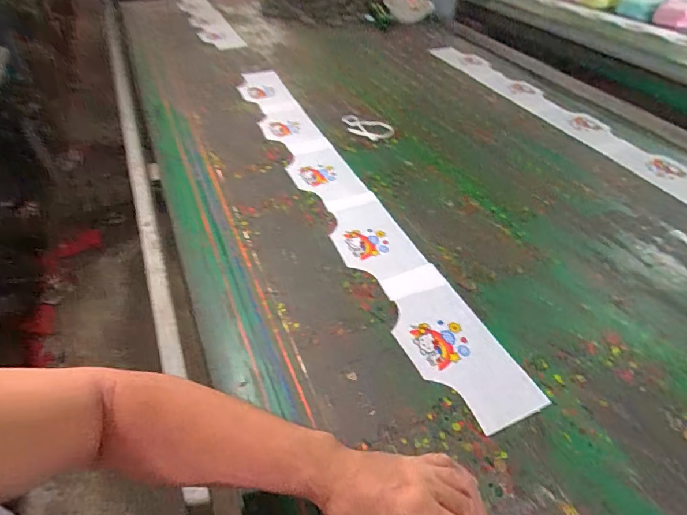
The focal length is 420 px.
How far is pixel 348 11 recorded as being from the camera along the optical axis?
1.56m

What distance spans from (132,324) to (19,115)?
1269 millimetres

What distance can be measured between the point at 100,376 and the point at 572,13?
2.12m

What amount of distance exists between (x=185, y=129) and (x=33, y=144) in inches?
71.08

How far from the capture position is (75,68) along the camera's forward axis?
7.677 feet

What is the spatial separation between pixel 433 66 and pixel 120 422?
1326 millimetres

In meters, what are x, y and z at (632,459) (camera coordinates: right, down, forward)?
(0.346, 0.242, 0.509)

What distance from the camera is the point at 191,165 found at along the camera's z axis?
0.94 metres

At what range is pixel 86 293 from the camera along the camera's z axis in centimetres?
194.2

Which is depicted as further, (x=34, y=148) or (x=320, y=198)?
(x=34, y=148)

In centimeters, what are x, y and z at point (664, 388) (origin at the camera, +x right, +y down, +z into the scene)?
(43.5, 17.7, 57.4)

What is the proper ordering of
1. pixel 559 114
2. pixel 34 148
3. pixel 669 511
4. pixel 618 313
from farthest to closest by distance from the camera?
pixel 34 148 → pixel 559 114 → pixel 618 313 → pixel 669 511

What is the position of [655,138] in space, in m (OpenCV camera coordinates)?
(0.774, -0.296, 1.053)

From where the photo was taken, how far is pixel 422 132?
40.17 inches

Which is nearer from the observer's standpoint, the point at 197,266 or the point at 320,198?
the point at 197,266

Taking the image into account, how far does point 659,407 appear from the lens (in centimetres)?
55.2

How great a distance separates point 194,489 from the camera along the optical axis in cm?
50.0

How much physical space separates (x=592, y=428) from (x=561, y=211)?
17.55 inches

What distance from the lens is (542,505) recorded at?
0.47 meters

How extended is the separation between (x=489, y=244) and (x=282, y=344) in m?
0.42

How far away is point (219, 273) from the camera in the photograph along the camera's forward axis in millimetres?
733

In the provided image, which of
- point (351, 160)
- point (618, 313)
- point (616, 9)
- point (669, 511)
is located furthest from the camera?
point (616, 9)
